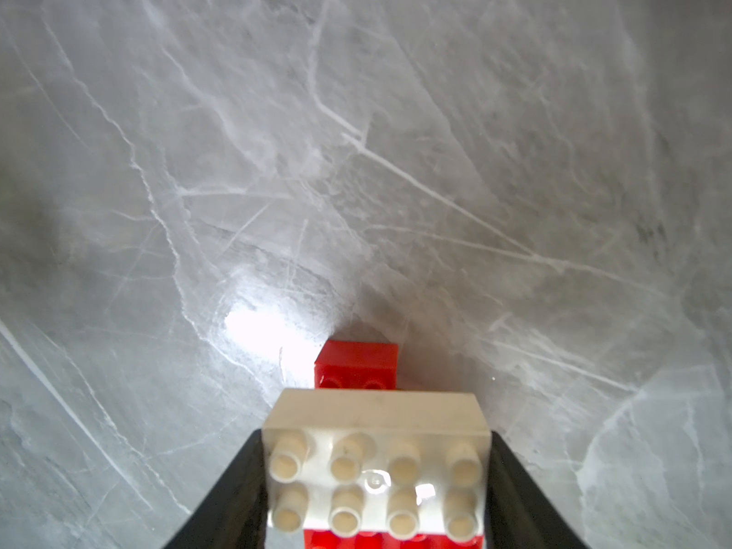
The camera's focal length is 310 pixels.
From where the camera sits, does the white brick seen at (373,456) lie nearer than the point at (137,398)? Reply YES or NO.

YES

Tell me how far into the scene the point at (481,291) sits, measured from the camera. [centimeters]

approx. 12.4 centimeters

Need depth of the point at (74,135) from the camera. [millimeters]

approx. 131 millimeters

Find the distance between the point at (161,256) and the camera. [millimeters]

approx. 139 millimeters

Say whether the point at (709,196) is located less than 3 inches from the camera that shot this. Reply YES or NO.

NO

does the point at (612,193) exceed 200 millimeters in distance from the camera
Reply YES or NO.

NO

